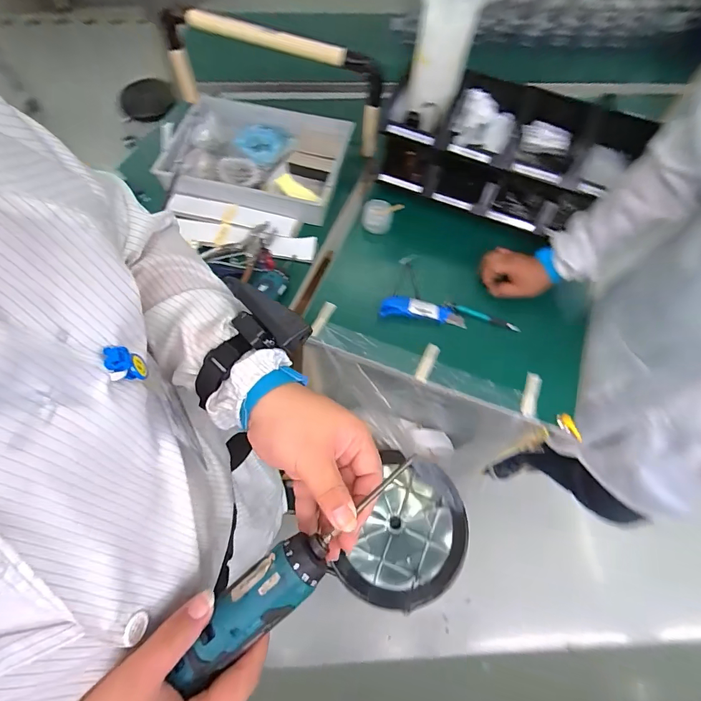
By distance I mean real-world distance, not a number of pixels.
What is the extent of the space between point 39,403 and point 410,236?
71.1 centimetres

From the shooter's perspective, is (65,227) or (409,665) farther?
(409,665)

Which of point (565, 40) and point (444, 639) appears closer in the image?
point (444, 639)

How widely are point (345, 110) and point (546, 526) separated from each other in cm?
127.6

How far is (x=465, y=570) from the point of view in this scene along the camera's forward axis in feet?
3.672

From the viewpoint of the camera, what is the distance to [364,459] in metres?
0.315

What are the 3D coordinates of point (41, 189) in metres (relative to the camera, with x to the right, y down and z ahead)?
(-0.159, -0.083, 0.200)

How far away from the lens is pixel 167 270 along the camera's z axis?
0.337 meters

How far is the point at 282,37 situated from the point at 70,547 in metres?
0.843

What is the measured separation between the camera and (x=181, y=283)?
0.345 metres

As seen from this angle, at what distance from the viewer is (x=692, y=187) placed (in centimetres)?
52.4

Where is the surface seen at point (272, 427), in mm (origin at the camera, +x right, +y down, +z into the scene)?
(-60, 59, 301)

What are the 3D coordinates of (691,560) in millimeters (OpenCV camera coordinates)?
(971, 599, 1107)

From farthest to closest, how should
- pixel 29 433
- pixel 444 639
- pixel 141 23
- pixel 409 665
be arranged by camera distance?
pixel 141 23, pixel 409 665, pixel 444 639, pixel 29 433

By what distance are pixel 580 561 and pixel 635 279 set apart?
932 mm

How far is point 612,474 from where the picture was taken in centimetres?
74.4

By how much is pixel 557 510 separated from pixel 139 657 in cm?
127.9

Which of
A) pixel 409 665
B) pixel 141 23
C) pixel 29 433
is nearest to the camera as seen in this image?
pixel 29 433

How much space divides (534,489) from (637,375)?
77.0 centimetres

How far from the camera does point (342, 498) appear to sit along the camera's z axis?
296 millimetres

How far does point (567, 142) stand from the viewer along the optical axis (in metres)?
0.714

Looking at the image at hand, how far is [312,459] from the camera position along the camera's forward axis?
293 millimetres

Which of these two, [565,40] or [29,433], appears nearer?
[29,433]
